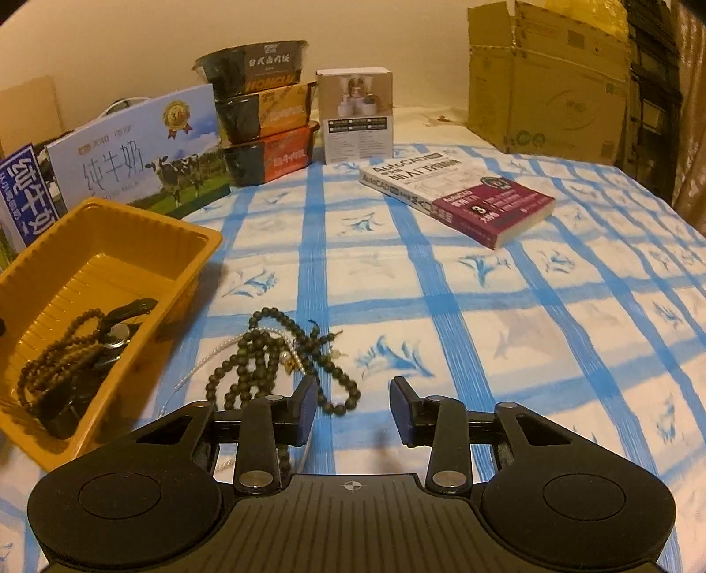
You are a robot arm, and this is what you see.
The surface at 378,42 is how far from the camera? A rough figure will do. Answer in a sentence. It's about 853 mm away.
How far away from the viewer does the surface at 86,400 sit? A rough figure will do. Tell me briefly. Close to 188 mm.
Given the surface at 206,117 and the surface at 242,269, return the one farther from the camera. Answer in a sentence. I think the surface at 206,117.
I need to know: is the surface at 151,232 over 100 mm from the camera? (yes/no) Yes.
Which sits in front relative to the camera, the surface at 568,333 or the surface at 180,207? Answer in a sentence. The surface at 568,333 is the nearer one.
Measure how far the surface at 180,207 and the surface at 206,117 are from each other. A rough figure will do. Tell me briefly. approx 149 mm
